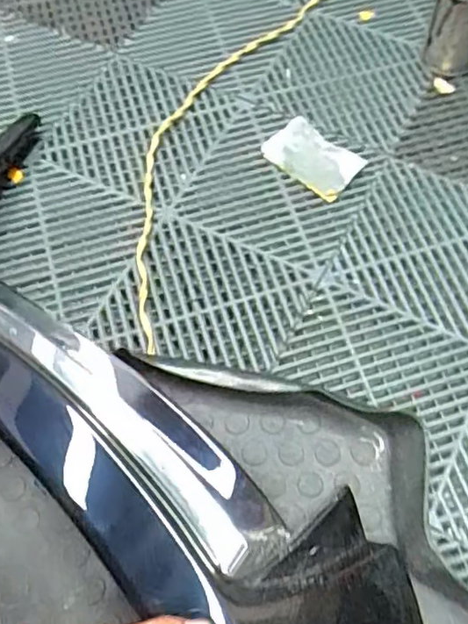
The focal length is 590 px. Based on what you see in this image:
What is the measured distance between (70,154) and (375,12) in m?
0.477

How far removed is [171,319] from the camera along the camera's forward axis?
64.6 cm

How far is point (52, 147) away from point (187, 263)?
0.812ft

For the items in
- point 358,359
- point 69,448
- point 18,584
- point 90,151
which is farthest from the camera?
point 90,151

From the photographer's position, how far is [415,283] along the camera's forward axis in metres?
0.653

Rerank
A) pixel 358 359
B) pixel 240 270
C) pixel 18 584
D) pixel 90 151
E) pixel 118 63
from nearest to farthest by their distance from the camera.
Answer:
pixel 18 584, pixel 358 359, pixel 240 270, pixel 90 151, pixel 118 63

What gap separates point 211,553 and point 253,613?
5.4 centimetres

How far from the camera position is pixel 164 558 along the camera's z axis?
435 millimetres

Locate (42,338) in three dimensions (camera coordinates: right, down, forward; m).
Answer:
(-0.169, 0.024, 0.539)

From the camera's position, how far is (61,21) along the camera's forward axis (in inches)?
37.10

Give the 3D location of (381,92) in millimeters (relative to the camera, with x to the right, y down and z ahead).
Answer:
(193, -285, 789)

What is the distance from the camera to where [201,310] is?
65.2cm

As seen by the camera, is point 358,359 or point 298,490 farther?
point 358,359

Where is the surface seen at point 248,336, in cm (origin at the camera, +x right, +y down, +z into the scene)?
(1.6, 2.7, 63.6)

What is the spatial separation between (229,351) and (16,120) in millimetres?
417

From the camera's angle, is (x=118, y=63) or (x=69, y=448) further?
(x=118, y=63)

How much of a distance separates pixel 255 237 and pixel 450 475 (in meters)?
0.335

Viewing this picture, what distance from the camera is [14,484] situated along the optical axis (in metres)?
0.564

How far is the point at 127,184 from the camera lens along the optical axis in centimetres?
75.7

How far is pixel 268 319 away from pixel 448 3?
445 mm

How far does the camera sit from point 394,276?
65.8cm

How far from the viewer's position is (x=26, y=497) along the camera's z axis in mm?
559

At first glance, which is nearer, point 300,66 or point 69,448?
point 69,448
